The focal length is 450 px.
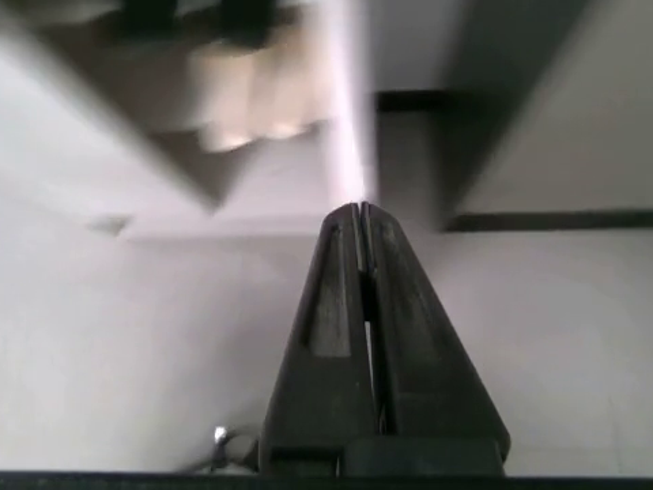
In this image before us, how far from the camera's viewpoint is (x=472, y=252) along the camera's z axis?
0.989 meters

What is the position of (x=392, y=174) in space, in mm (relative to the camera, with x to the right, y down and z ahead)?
(152, -163, 1027)

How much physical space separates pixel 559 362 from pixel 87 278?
1.095 meters

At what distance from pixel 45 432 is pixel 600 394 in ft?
4.059

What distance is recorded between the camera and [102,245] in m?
1.077

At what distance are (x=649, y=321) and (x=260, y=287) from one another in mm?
846

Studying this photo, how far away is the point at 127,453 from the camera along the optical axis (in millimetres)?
1001

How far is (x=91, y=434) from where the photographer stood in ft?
3.328

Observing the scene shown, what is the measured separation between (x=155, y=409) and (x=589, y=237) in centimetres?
104.7

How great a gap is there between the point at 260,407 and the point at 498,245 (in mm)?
641

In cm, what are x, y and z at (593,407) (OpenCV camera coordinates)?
(55.9, 34.0, 92.0)

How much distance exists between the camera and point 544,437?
91.7 centimetres

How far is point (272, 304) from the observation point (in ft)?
3.325

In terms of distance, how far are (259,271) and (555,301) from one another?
2.160 feet

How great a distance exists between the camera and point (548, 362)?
0.940 metres

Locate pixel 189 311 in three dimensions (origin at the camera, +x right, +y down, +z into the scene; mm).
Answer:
(-320, 154, 1035)

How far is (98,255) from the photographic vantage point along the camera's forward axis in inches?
42.30

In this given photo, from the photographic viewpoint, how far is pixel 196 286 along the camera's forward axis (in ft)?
3.410
